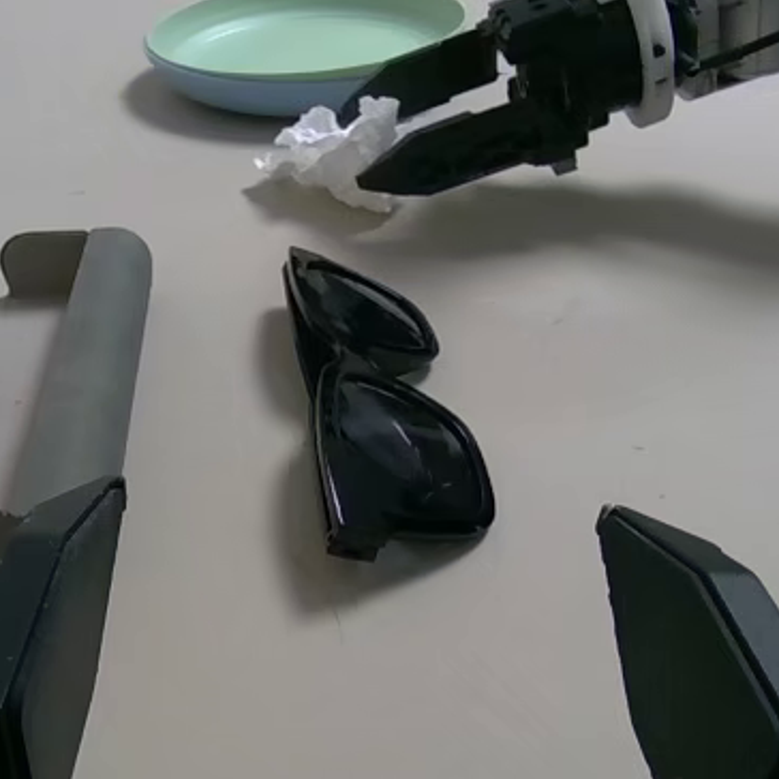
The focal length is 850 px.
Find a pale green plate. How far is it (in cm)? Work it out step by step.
Location: (277, 48)
Edge pixels: (157, 67), (460, 23)
Size in pixels = √((460 - 157)² + (67 - 23)²) = 306 px
Real size ≈ 19.0 cm
Distance = focal length · real size / size in pixels = 850 · 19.0 / 306 = 52.8 cm
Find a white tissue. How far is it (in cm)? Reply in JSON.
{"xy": [315, 153], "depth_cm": 37.9}
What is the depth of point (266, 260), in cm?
36.0
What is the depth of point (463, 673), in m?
0.208
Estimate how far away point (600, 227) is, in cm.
37.3
